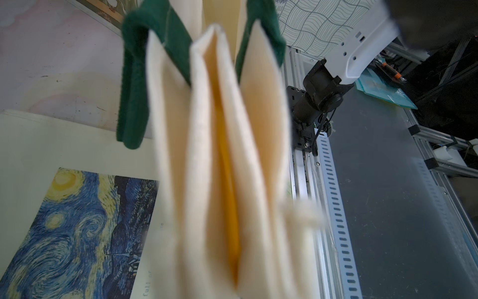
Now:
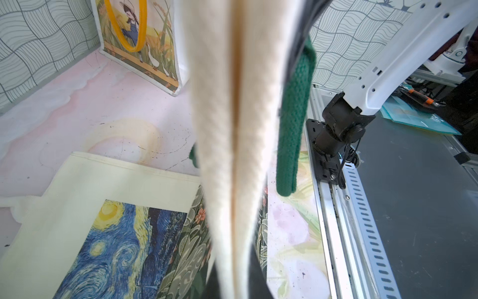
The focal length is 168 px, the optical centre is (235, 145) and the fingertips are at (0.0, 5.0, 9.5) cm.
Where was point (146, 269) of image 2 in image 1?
[115, 238]
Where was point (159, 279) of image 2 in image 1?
[131, 246]
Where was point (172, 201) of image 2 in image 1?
[142, 169]
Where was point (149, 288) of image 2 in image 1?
[121, 256]
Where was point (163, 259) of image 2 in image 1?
[134, 227]
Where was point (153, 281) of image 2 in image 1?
[125, 249]
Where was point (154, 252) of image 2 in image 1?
[124, 221]
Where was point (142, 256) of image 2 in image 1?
[110, 225]
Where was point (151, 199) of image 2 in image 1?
[118, 168]
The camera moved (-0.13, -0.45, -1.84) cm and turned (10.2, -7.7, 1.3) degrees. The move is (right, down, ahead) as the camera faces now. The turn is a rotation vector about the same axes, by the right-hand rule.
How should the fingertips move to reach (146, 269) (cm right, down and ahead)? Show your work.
Same point in image 1: (115, 238)
Lens distortion: small
With the camera's turn undone = (115, 238) rotated by (-10.2, 7.7, -1.3) degrees = (137, 274)
Shift in x = 137 - 146 = -9 px, too small to triangulate
Estimated depth ≈ 24.8 cm
Right of the camera ≈ -13.3 cm
Down from the camera ≈ 17.2 cm
From the fingertips = (right, down, depth) - fingertips = (-13.3, 17.2, 24.8) - (0.0, 5.0, 9.5) = (-13.3, 12.2, 15.3) cm
Is that point where the fingertips would close? no
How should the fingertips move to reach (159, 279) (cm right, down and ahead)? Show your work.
Same point in image 1: (131, 246)
Lens distortion: small
With the camera's turn undone = (131, 246) rotated by (-10.2, 7.7, -1.3) degrees = (152, 284)
Shift in x = 152 - 159 = -7 px, too small to triangulate
Estimated depth ≈ 24.2 cm
Right of the camera ≈ -11.0 cm
Down from the camera ≈ 18.1 cm
From the fingertips = (right, down, depth) - fingertips = (-11.0, 18.1, 24.2) - (0.0, 5.0, 9.5) = (-11.0, 13.1, 14.7) cm
Is that point where the fingertips would close? no
